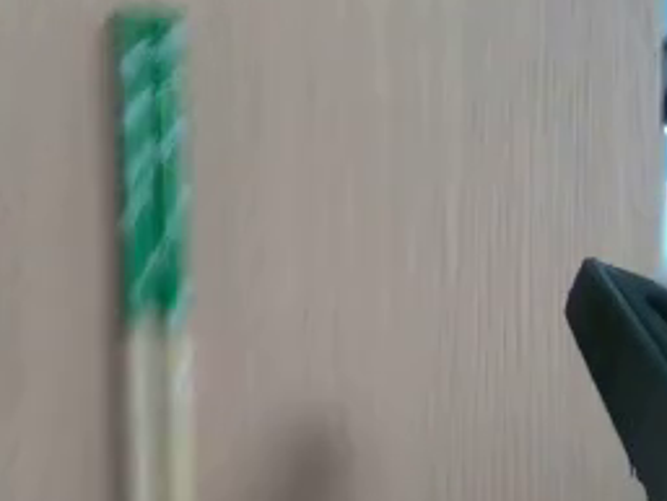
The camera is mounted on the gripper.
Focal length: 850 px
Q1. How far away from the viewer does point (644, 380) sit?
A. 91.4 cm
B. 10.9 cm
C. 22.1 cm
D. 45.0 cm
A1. B. 10.9 cm

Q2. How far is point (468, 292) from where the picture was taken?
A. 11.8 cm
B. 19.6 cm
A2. B. 19.6 cm

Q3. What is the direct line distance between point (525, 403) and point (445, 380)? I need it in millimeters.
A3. 18 mm

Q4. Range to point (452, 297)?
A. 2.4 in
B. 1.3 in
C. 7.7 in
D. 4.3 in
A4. C. 7.7 in

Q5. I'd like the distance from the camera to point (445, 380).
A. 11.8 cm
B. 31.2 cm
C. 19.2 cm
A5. C. 19.2 cm

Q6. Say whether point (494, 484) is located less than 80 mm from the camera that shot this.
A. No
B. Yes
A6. A. No

